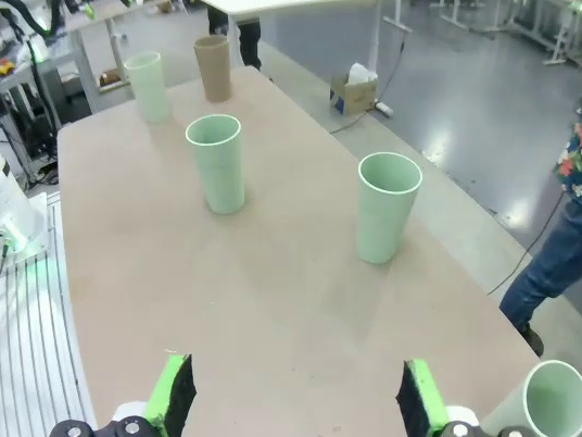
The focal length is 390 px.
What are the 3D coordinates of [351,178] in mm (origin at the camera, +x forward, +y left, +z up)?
(752, -118, 78)

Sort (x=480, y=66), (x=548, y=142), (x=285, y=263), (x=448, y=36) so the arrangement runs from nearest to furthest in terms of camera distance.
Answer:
(x=285, y=263) → (x=548, y=142) → (x=480, y=66) → (x=448, y=36)

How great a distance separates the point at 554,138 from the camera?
2.438 meters

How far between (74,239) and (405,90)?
2724 mm

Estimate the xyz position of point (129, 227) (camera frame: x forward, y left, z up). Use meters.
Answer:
(0.679, 0.298, -0.014)

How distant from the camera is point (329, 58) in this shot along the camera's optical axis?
324.9 centimetres

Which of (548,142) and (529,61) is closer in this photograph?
(548,142)

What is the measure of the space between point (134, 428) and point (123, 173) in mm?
796

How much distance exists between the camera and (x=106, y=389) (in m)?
0.466

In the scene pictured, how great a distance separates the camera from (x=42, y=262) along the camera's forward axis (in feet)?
2.652

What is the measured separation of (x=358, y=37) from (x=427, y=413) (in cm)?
405.3

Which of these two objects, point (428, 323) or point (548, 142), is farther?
point (548, 142)

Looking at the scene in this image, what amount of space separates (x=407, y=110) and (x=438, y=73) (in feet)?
2.664

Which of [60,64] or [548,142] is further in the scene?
[548,142]

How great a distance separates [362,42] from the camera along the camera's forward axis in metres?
3.523

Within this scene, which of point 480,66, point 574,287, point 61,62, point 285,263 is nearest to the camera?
point 285,263

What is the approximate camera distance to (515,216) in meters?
1.907

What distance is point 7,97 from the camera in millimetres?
1863

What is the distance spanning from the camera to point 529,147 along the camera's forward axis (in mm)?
2347

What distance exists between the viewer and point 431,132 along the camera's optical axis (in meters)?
2.433

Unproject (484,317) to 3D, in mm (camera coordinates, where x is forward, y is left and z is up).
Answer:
(531, -297, -146)

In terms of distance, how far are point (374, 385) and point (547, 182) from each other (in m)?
2.288

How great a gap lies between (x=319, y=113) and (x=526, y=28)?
3403 mm
